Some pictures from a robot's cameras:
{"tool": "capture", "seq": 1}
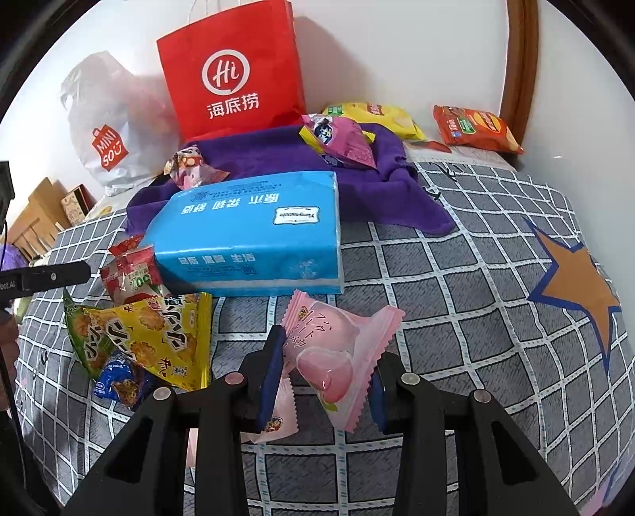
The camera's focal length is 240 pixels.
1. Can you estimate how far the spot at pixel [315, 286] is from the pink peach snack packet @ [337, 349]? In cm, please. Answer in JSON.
{"result_cm": 6.8}
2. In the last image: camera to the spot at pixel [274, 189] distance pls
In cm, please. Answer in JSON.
{"result_cm": 16.4}
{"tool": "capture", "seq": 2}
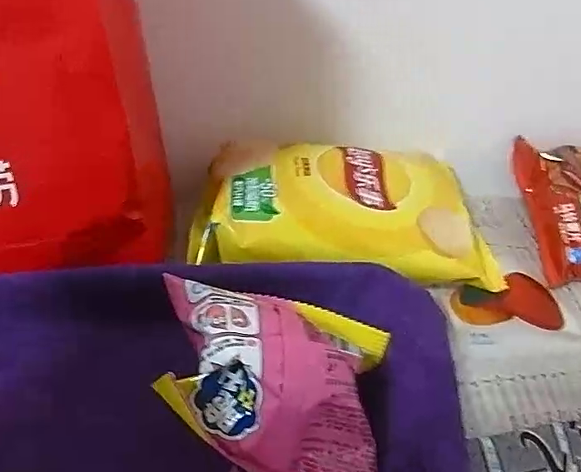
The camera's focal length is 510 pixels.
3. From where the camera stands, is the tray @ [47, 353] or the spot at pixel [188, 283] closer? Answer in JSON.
{"result": "spot at pixel [188, 283]"}
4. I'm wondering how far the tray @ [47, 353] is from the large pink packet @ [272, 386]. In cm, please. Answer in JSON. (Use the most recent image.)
{"result_cm": 14.8}
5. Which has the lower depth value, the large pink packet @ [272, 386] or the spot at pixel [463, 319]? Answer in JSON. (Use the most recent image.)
{"result": "large pink packet @ [272, 386]"}
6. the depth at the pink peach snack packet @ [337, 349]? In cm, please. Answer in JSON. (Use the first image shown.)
{"result_cm": 10.0}
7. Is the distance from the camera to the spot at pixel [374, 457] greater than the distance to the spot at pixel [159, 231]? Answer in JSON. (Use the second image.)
{"result": false}
